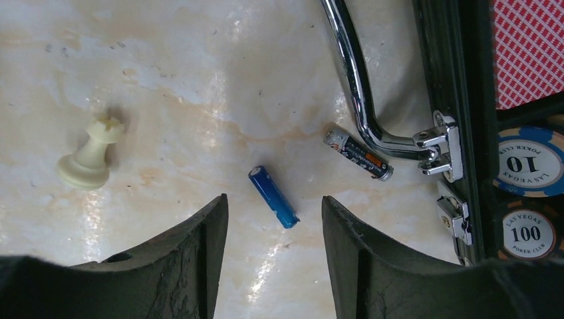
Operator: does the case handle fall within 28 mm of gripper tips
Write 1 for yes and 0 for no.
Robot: 0
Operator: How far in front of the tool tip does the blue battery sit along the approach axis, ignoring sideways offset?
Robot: Around 10 mm.
